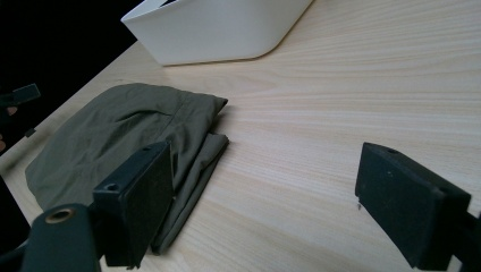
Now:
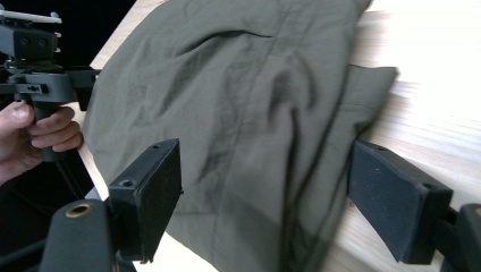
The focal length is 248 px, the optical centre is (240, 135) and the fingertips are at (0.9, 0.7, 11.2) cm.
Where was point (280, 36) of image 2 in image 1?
[176, 115]
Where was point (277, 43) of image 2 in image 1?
[174, 119]
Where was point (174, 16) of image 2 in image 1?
[118, 97]
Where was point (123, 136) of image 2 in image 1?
[67, 172]
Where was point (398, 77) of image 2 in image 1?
[229, 139]
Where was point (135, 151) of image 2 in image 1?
[76, 180]
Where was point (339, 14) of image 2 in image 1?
[205, 106]
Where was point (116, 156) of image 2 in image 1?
[58, 188]
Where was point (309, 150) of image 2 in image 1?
[179, 175]
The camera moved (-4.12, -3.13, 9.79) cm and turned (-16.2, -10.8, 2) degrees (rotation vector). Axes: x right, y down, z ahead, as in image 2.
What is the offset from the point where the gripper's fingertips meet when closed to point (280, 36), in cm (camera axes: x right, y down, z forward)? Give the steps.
In image 1: (176, 115)
Lens distortion: small
Corrected for the turn = (176, 115) rotated by (16.2, 10.8, -2) degrees = (220, 44)
Disparity in x = 220 − 280 = -60 px
Pixels from centre = 220 − 240 = -20 px
Depth = (focal length × move right − pixels from centre × move ahead) / disparity = (248 × (-4.12) − (-20) × 9.79) / (-60) = (-1021.76 − (-195.8)) / (-60) = -825.96 / (-60) = 13.8 cm
Right of the camera = (x − centre x) × depth / focal length = (280 − 240) × 13.8 / 248 = 2.2 cm
Down from the camera = (y − centre y) × depth / focal length = (36 − 135) × 13.8 / 248 = -5.5 cm
Offset = (right, down, depth) − fingertips = (2.2, -5.5, 13.8) − (0.9, 0.7, 11.2) = (1.3, -6.2, 2.6) cm
Between the fingers? no
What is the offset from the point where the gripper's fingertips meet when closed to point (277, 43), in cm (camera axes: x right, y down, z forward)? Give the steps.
In image 1: (174, 119)
Lens distortion: small
Corrected for the turn = (174, 119) rotated by (16.2, 10.8, -2) degrees = (218, 48)
Disparity in x = 218 − 277 = -59 px
Pixels from centre = 218 − 240 = -22 px
Depth = (focal length × move right − pixels from centre × move ahead) / disparity = (248 × (-4.12) − (-22) × 9.79) / (-59) = (-1021.76 − (-215.38)) / (-59) = -806.38 / (-59) = 13.7 cm
Right of the camera = (x − centre x) × depth / focal length = (277 − 240) × 13.7 / 248 = 2.0 cm
Down from the camera = (y − centre y) × depth / focal length = (43 − 135) × 13.7 / 248 = -5.1 cm
Offset = (right, down, depth) − fingertips = (2.0, -5.1, 13.7) − (0.9, 0.7, 11.2) = (1.1, -5.8, 2.5) cm
Between the fingers? no
